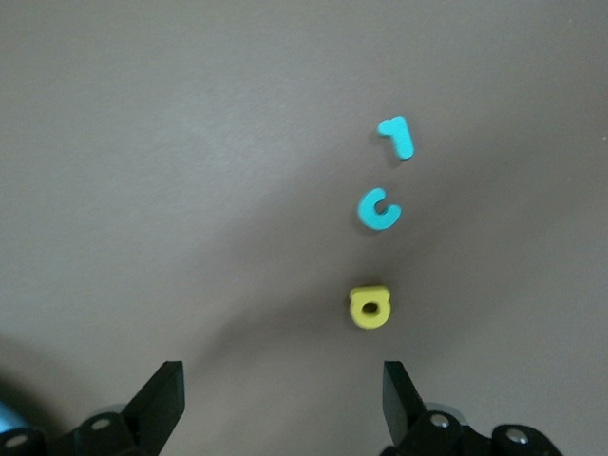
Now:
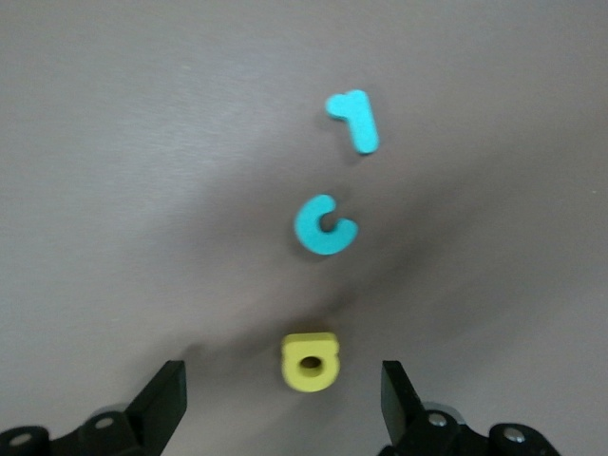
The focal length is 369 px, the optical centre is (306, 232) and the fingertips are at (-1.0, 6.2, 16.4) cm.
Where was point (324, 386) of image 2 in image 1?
[381, 323]
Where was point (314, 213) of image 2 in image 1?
[372, 200]
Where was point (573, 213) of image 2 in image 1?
[556, 195]
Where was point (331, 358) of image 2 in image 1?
[384, 304]
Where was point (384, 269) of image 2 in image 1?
[421, 239]
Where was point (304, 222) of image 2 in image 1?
[364, 207]
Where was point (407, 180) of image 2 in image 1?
[435, 176]
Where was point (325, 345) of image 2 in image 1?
[380, 294]
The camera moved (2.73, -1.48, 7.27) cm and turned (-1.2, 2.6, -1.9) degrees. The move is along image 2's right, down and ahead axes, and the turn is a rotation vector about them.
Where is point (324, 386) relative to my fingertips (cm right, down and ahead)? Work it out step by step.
In image 1: (381, 323)
Lens distortion: small
With the camera's turn undone = (381, 323) rotated by (1.2, -2.6, 1.9) degrees = (361, 316)
Shift in y = 316 − 386 = -70 px
Pixels from centre = 316 − 232 = 84 px
Depth = (focal length × move down − pixels from centre × move ahead) / shift = (369 × (-1.48) − 84 × 7.27) / (-70) = (-546.12 − 610.68) / (-70) = -1156.8 / (-70) = 16.5 cm
Right of the camera = (x − centre x) × depth / focal length = (324 − 306) × 16.5 / 369 = 0.8 cm
Down from the camera = (y − centre y) × depth / focal length = (386 − 232) × 16.5 / 369 = 6.9 cm
From the fingertips = (right, down, depth) − fingertips = (0.8, 6.9, 16.5) − (-1.0, 6.2, 16.4) = (1.8, 0.7, 0.1) cm
Between the fingers? yes
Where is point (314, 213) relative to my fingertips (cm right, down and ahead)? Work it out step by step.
In image 1: (372, 200)
Lens distortion: small
With the camera's turn undone = (372, 200) rotated by (1.2, -2.6, 1.9) degrees = (356, 194)
Shift in x = 356 − 314 = 42 px
Pixels from centre = 356 − 306 = 50 px
Depth = (focal length × move right − pixels from centre × move ahead) / shift = (369 × 2.73 − 50 × 7.27) / 42 = (1007.37 − 363.5) / 42 = 643.87 / 42 = 15.3 cm
Right of the camera = (x − centre x) × depth / focal length = (314 − 306) × 15.3 / 369 = 0.3 cm
Down from the camera = (y − centre y) × depth / focal length = (213 − 232) × 15.3 / 369 = -0.8 cm
From the fingertips = (right, down, depth) − fingertips = (0.3, -0.8, 15.3) − (-1.0, 6.2, 16.4) = (1.3, -7.0, -1.1) cm
Between the fingers? no
